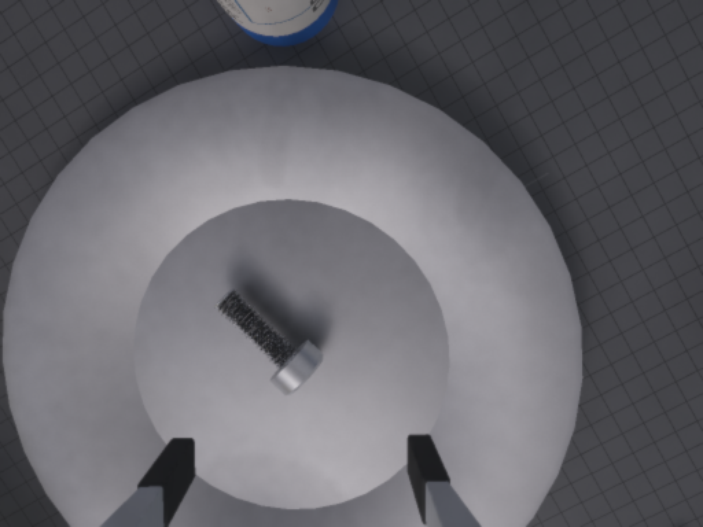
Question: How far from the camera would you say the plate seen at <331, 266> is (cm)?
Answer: ~23.5 cm

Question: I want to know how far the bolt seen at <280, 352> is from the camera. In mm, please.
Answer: ~225 mm

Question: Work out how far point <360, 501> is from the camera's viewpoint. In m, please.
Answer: ~0.246 m

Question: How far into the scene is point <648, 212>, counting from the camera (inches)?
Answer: ~9.0 in

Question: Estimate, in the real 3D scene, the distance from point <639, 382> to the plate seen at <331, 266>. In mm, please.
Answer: ~140 mm

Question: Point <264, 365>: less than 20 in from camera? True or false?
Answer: True

